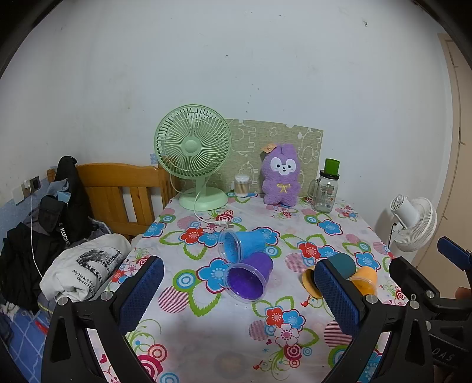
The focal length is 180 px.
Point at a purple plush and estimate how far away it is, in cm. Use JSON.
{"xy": [280, 165], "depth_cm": 60.7}
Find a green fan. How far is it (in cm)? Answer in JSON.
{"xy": [192, 138], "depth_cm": 44.2}
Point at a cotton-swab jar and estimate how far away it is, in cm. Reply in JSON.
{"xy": [241, 180], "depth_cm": 66.7}
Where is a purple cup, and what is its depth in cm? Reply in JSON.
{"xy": [246, 278], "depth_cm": 31.6}
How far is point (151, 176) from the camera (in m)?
0.669
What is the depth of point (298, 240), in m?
0.455
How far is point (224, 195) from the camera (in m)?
0.649
